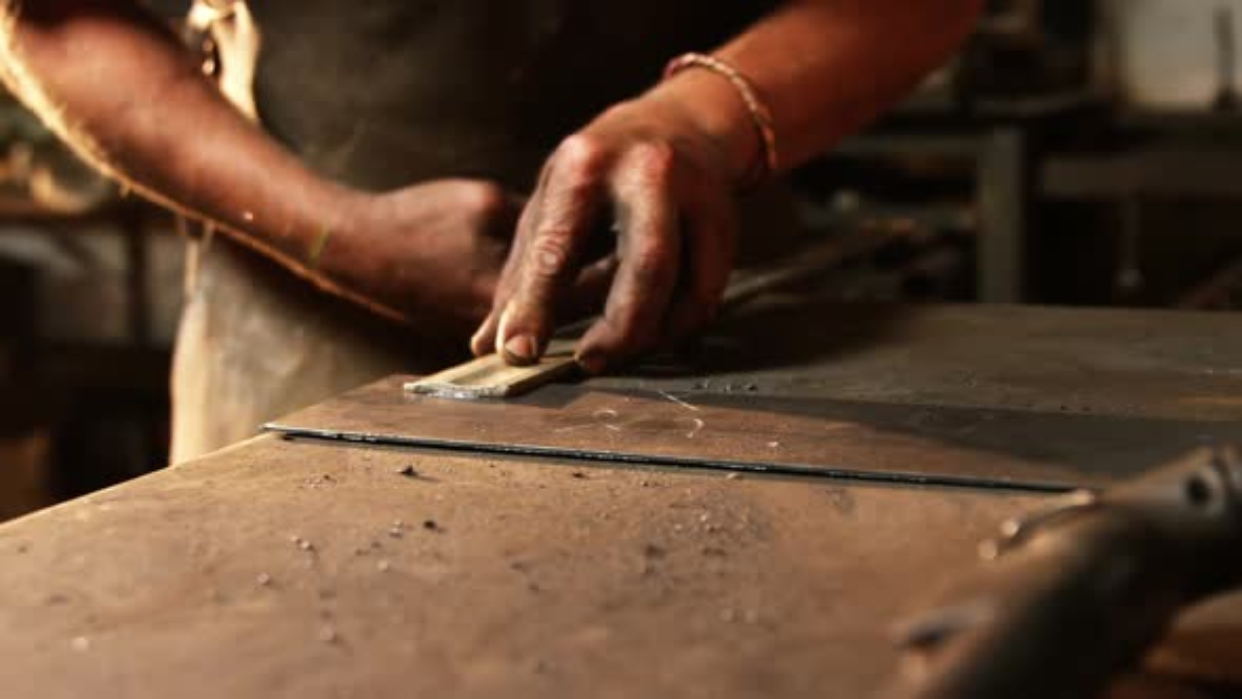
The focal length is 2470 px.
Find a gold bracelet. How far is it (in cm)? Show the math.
Position in the image: (752, 106)
Opposite edges: (699, 53), (777, 171)
Span in pixels = √((777 - 699)² + (171 - 53)²) = 141 px
Actual span ≈ 6.3 cm
Distance from the camera = focal length · actual span / span in pixels = 2470 · 6.3 / 141 = 110.4 cm
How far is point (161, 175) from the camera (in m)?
1.123
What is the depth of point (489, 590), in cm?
71.0
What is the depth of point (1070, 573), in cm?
62.8
